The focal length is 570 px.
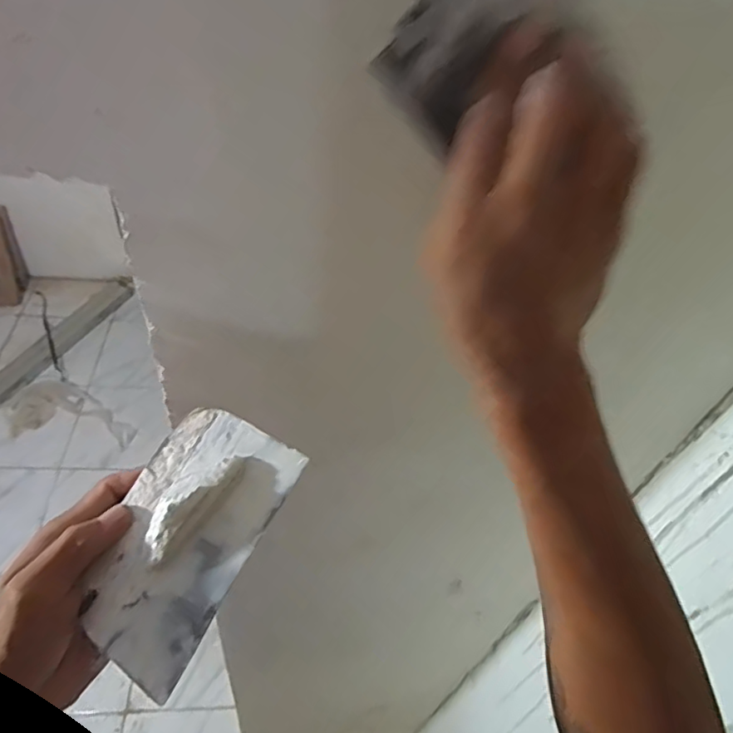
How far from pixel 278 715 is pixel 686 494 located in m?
1.420

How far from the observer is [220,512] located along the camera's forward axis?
0.324m

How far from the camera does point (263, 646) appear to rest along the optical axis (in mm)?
811

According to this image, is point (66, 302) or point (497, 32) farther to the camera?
point (66, 302)

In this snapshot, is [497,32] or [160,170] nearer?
[497,32]

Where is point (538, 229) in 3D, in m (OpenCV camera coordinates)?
(0.073, -0.058, 0.240)

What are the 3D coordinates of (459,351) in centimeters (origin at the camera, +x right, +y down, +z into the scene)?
(4.4, -0.7, 27.0)

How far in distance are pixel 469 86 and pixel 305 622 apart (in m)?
0.740

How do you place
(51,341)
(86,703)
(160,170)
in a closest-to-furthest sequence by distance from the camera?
(160,170)
(86,703)
(51,341)

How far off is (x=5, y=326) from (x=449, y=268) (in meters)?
2.573

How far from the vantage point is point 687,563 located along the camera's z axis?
1.679 feet

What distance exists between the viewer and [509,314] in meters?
0.253

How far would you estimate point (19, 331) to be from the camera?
7.531 feet

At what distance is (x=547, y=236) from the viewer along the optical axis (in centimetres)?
24.1

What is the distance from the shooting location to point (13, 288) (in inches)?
94.97

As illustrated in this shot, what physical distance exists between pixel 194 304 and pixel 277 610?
0.567m

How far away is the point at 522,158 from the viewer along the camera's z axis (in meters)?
0.231

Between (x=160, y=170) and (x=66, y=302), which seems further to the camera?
(x=66, y=302)

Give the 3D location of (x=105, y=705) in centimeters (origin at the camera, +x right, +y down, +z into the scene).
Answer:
(-71.8, 93.3, 156.9)

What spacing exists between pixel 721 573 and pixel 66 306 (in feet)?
8.359

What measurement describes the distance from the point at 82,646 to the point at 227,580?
0.330 ft

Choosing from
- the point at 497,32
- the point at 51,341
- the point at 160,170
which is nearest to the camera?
the point at 497,32

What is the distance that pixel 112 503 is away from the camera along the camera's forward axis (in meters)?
0.344
